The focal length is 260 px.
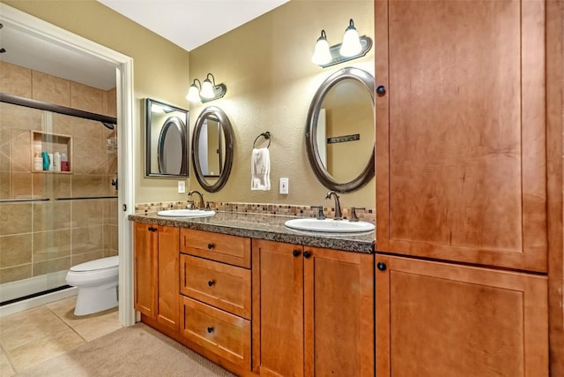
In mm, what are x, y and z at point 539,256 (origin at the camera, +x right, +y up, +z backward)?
(768, -202, -772)

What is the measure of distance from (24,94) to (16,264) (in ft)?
5.67

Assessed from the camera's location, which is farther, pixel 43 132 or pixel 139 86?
pixel 43 132

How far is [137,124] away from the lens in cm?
217

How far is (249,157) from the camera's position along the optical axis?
2.19m

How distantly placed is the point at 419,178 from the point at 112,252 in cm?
367

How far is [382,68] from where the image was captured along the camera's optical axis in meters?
1.00

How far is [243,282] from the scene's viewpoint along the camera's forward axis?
4.51ft

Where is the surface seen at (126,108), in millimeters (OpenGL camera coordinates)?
(-1244, 641, -2074)

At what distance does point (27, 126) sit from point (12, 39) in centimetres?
88

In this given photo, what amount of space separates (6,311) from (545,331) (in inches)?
137

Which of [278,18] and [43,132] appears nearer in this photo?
[278,18]

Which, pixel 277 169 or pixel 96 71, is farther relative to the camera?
pixel 96 71

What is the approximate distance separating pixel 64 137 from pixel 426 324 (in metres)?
3.74

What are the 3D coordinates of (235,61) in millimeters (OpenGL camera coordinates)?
(-406, 1112, -2273)

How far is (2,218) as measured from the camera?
255cm

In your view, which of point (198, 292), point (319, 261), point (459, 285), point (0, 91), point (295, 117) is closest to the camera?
point (459, 285)

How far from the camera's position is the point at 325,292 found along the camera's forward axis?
3.64 ft

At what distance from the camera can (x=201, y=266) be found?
1.58m

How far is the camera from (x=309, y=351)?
1152mm

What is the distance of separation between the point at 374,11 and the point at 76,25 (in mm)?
2035

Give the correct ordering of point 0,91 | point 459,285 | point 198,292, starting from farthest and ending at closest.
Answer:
point 0,91 > point 198,292 > point 459,285

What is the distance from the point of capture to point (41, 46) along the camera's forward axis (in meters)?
2.30
